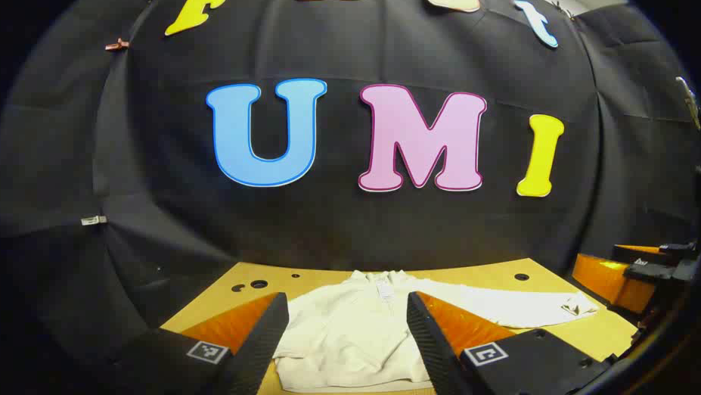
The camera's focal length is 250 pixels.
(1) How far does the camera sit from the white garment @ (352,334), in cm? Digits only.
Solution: 43.4
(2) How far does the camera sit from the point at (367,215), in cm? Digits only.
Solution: 65.5
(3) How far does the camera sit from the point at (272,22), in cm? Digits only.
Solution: 49.8
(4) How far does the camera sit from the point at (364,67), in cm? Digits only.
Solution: 53.9
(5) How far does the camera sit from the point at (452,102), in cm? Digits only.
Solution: 54.9
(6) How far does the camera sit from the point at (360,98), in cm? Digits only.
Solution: 56.2
